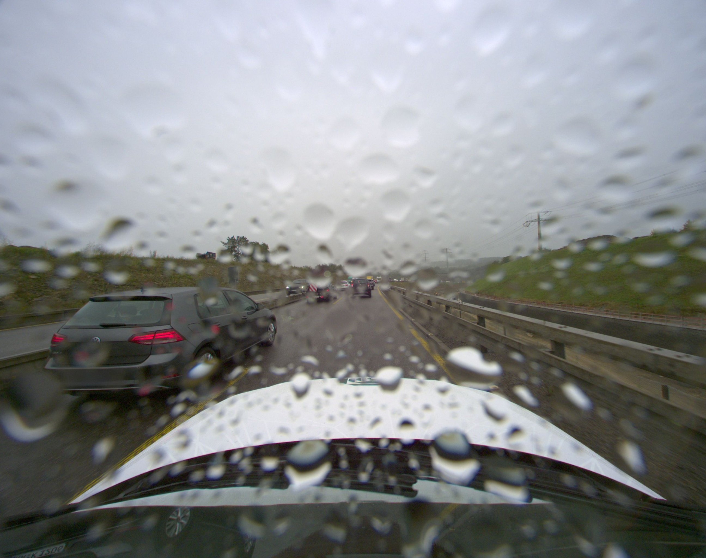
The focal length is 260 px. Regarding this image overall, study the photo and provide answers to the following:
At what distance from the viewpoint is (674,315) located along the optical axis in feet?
116

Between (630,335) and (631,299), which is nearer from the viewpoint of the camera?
(630,335)

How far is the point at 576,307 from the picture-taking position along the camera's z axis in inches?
2123

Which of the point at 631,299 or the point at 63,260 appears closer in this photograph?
the point at 63,260

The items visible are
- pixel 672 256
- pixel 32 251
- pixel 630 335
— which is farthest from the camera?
pixel 672 256

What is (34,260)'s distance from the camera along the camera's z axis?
19.5 m

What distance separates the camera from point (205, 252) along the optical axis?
153 ft

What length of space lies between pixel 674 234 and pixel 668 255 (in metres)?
15.9

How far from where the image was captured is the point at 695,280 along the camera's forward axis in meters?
41.5

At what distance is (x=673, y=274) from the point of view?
4622cm

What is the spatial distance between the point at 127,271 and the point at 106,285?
4937 millimetres

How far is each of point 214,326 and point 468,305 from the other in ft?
15.9

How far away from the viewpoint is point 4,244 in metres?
18.5

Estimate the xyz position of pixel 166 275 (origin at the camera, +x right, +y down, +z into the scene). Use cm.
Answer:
(-2146, -20, 2964)

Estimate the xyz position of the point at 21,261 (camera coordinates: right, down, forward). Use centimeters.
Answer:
(-2370, -110, 1862)

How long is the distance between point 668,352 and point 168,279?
6375cm

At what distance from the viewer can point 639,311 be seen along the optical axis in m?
43.6

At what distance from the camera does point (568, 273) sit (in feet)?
257

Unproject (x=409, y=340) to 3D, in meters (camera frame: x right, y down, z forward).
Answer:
(1.28, 1.54, 6.56)

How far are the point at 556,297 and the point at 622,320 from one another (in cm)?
2716

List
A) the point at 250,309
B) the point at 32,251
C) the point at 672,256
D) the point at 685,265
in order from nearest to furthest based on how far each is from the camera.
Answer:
the point at 250,309, the point at 32,251, the point at 685,265, the point at 672,256

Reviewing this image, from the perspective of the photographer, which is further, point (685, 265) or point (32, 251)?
point (685, 265)

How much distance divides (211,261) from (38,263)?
25.7 m
